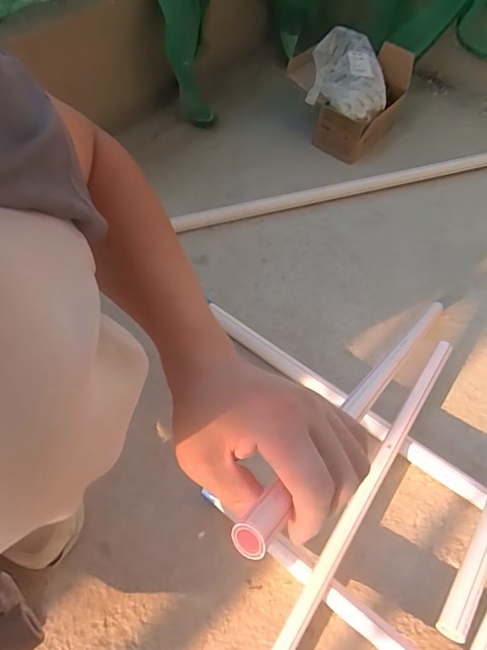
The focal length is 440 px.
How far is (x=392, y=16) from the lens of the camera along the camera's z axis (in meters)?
1.101

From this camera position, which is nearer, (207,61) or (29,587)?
(29,587)

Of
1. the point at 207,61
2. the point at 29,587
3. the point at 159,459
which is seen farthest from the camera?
the point at 207,61

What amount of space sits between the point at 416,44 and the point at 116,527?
1.192 m

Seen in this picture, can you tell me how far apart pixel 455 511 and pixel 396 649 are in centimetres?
18.4

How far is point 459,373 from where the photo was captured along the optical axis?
0.668 m

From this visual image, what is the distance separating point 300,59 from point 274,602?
0.957m

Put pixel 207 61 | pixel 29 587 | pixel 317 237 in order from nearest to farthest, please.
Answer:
pixel 29 587
pixel 317 237
pixel 207 61

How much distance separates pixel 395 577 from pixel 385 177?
0.692 metres

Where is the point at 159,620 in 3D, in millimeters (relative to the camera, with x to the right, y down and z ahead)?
(-92, 317, 449)

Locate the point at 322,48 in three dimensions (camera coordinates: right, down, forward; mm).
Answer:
(145, -524, 892)

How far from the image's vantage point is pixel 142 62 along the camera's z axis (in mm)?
875

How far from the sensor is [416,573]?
504 millimetres

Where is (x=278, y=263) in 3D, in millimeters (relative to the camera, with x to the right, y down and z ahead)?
(55, -98, 765)

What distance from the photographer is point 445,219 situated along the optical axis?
2.834 feet

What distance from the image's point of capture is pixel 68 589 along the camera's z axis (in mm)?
452

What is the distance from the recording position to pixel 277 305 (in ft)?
2.326

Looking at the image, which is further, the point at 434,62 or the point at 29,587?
the point at 434,62

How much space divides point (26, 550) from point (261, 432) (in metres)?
0.356

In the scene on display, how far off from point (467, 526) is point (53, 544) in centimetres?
48.0

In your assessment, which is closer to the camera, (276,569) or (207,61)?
(276,569)

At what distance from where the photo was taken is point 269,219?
2.711 ft

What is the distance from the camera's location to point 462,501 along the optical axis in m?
0.554
